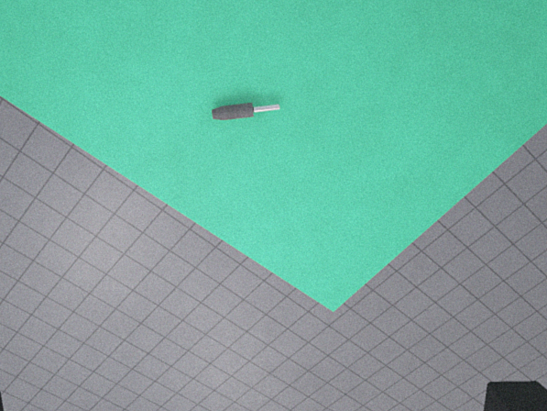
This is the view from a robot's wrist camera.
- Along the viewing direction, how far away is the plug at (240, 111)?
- The camera is 27.8cm from the plug at (240, 111).
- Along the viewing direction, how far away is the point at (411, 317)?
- The camera is 38.9cm from the point at (411, 317).
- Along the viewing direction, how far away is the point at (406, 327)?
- The camera is 39.4cm from the point at (406, 327).
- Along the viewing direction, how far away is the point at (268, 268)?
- The camera is 35.0cm from the point at (268, 268).
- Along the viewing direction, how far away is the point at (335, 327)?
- The camera is 38.7cm from the point at (335, 327).
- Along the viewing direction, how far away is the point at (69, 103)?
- The camera is 27.4cm from the point at (69, 103).
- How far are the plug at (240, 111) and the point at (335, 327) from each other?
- Somewhere around 21.6cm.
